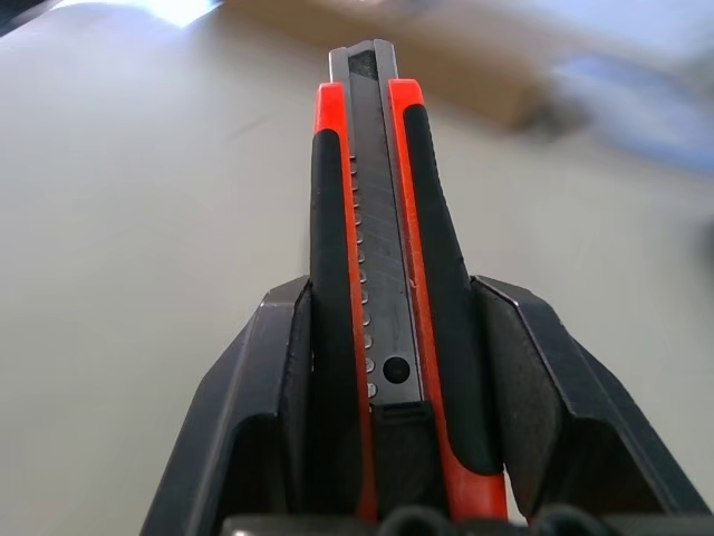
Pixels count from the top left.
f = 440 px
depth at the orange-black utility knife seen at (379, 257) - 3.6 in.
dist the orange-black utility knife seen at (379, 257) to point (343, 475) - 1.7 in.
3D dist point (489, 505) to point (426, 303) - 1.4 in.
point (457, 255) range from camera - 3.5 in.
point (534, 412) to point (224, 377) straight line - 1.7 in.
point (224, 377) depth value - 2.5 in.
